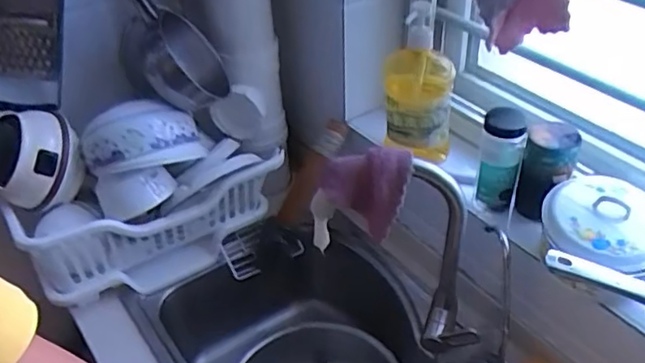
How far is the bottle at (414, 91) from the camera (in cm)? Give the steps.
Opposite edges: (426, 1), (413, 155)
Real size ≈ 24.5 cm
Size in the image = √((426 − 413)² + (155 − 1)²) = 155 px
Focal length ≈ 580 px
Depth = focal length × real size ÷ size in the image = 580 × 24.5 ÷ 155 = 91.7 cm
